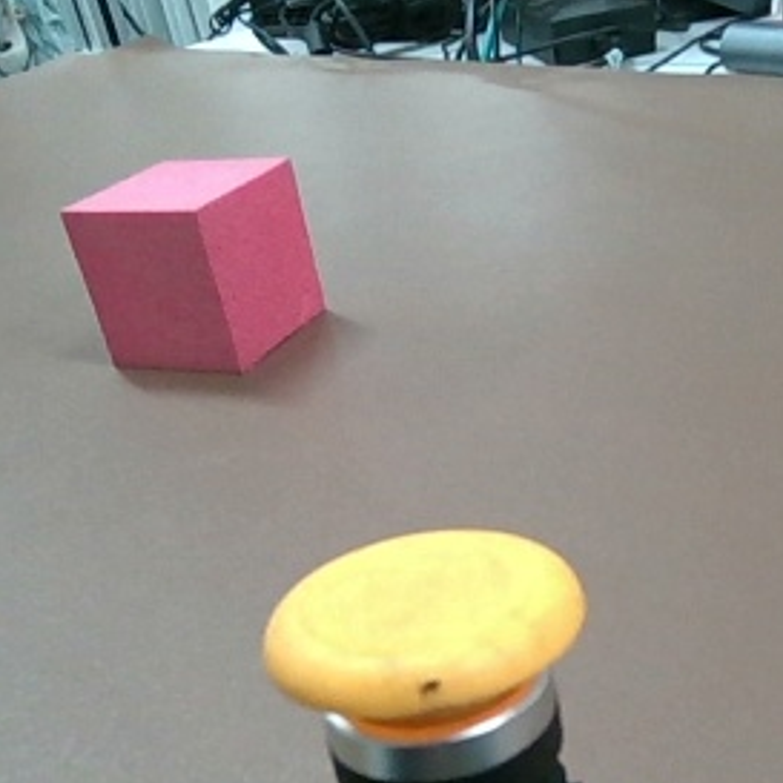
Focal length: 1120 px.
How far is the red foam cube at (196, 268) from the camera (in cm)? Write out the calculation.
Real size ≈ 8.0 cm
Edge pixels: (94, 303), (306, 232)
Size in pixels = √((306 - 94)² + (303 - 232)²) = 224 px
Depth = focal length · real size / size in pixels = 1120 · 8.0 / 224 = 40.0 cm
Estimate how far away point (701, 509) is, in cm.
28.7
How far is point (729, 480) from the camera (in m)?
0.30
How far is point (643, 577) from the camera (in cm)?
26.4
